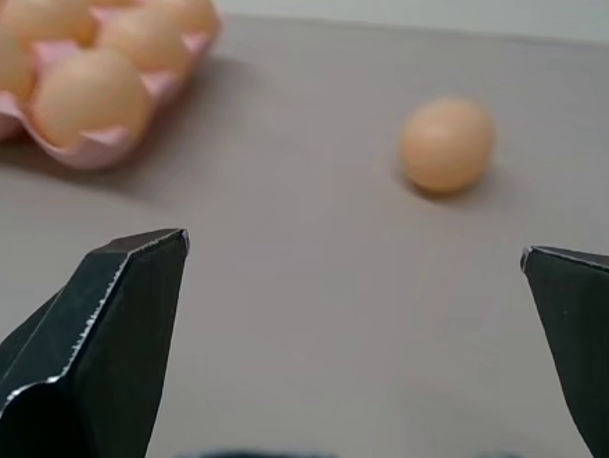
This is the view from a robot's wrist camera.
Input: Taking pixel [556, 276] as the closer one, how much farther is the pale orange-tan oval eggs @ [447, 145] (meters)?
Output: 0.137 m.
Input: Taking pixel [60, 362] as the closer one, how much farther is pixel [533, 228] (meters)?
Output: 0.171 m.
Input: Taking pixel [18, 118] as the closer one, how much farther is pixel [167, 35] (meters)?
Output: 0.041 m.
